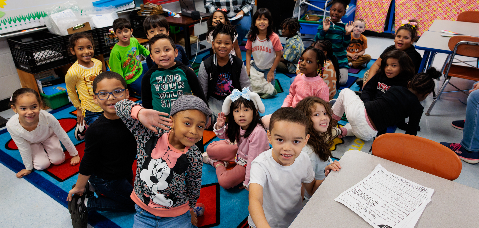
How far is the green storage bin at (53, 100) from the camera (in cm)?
315.4
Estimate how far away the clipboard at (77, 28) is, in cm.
319.3
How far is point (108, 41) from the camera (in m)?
3.482
